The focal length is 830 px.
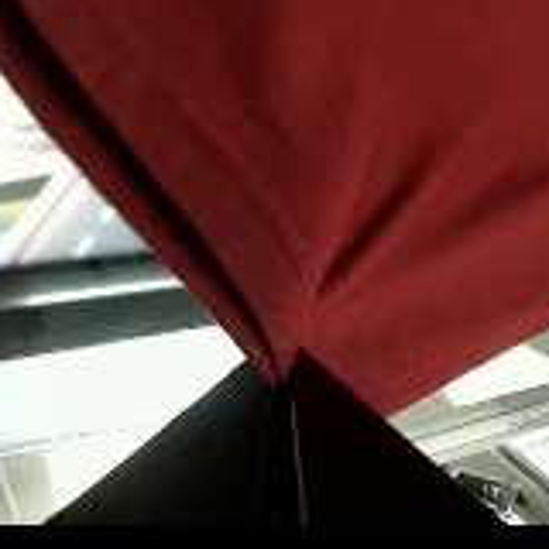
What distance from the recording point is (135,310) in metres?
0.30

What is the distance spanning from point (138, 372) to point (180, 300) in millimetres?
31

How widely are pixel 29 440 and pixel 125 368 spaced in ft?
0.14

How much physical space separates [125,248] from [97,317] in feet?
0.09

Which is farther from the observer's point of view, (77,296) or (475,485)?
(475,485)

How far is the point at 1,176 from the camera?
252 millimetres

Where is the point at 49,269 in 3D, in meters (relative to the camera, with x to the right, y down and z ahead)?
(-0.075, -0.002, 0.275)

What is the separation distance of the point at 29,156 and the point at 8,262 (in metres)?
0.04

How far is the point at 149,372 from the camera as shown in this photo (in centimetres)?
31.1

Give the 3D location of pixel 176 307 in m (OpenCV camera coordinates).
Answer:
(-0.036, 0.012, 0.307)

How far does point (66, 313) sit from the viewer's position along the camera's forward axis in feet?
0.93

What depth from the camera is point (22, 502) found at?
1.008ft

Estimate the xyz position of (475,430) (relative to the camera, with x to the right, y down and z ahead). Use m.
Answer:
(0.106, 0.082, 0.438)

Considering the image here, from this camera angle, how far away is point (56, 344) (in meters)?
0.29

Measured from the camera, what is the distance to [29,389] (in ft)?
0.94

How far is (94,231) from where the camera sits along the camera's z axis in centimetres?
27.9

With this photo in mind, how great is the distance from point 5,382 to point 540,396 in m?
0.31

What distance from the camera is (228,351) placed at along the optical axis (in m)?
0.33

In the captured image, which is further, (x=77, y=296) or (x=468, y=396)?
(x=468, y=396)

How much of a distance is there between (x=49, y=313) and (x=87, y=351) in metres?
0.02

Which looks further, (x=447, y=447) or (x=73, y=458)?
(x=447, y=447)
